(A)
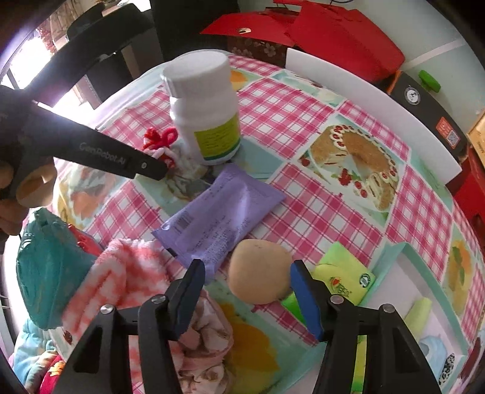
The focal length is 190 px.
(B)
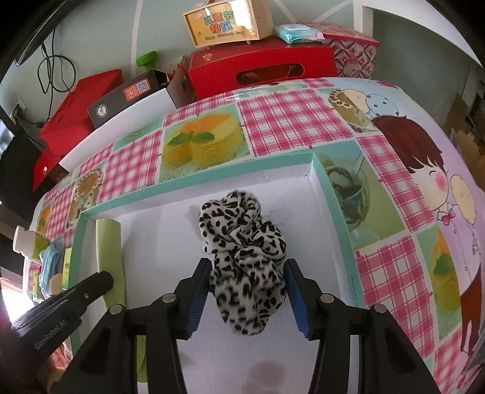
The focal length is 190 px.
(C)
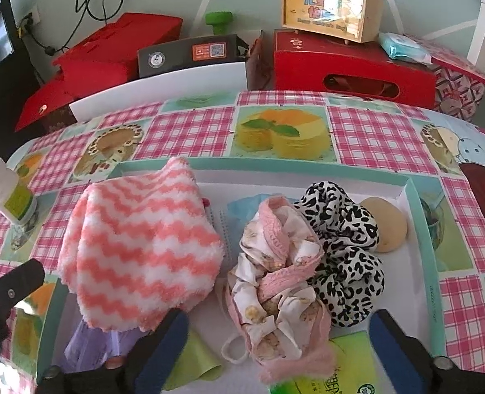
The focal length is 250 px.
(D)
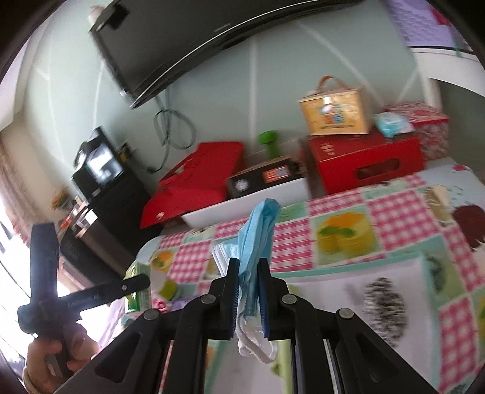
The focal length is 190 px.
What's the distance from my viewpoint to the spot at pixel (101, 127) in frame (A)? The range from the camera to the spot at pixel (101, 127) in frame (A) is 204 mm.
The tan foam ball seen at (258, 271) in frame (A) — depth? The z-distance from the camera to the tan foam ball seen at (258, 271) in frame (A) is 122 mm.
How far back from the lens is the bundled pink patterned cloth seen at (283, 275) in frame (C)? The distance between the lens and the bundled pink patterned cloth seen at (283, 275) in frame (C) is 122 mm.
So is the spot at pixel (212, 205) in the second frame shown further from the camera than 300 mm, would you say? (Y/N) N.
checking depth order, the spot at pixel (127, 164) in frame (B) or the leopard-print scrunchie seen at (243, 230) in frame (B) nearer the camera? The nearer to the camera, of the spot at pixel (127, 164) in frame (B) and the leopard-print scrunchie seen at (243, 230) in frame (B), is the leopard-print scrunchie seen at (243, 230) in frame (B).
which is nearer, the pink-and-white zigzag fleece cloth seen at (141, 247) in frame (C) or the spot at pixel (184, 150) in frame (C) Between the pink-and-white zigzag fleece cloth seen at (141, 247) in frame (C) and the spot at pixel (184, 150) in frame (C), the one closer to the camera is the pink-and-white zigzag fleece cloth seen at (141, 247) in frame (C).
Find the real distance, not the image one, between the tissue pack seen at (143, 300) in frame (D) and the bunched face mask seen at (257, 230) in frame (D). The real-world distance between the tissue pack seen at (143, 300) in frame (D) and the bunched face mask seen at (257, 230) in frame (D) is approximately 159 mm.
